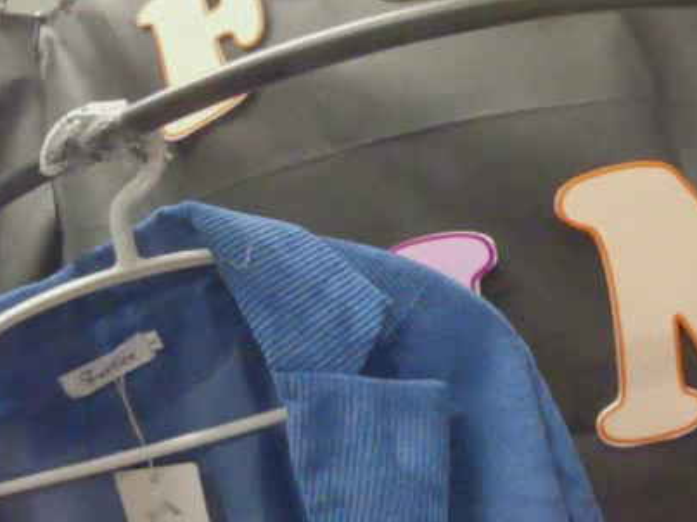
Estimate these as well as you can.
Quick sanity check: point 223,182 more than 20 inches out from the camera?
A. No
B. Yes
B
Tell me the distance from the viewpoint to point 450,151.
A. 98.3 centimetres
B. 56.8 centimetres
B
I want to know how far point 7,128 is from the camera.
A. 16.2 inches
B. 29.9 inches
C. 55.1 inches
B
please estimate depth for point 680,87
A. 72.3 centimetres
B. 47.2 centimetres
B
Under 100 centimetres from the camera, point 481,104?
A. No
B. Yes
B
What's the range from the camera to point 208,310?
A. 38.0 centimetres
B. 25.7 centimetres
B
